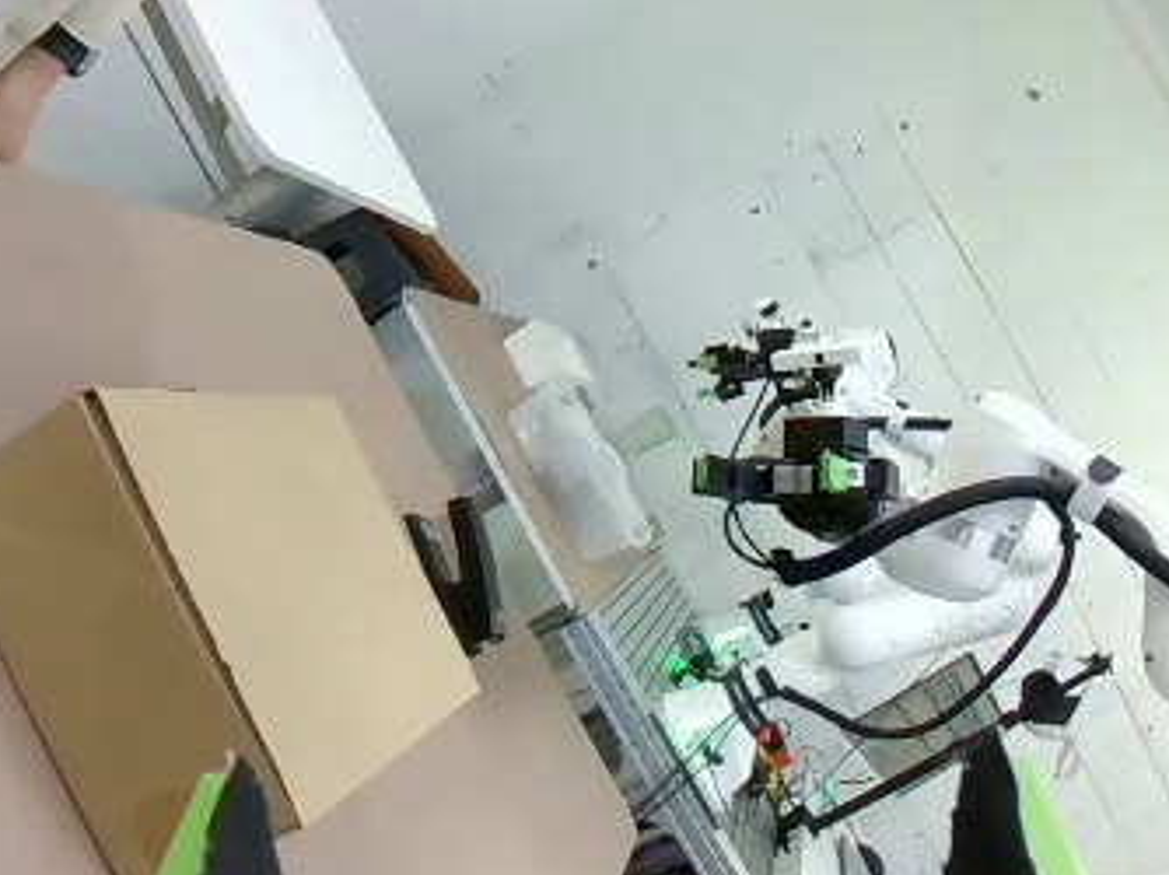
Determine whether the box is wider than 90 millimeters.
Yes

Estimate how far from the lens the box is. [millimeters]
Approx. 443 millimeters

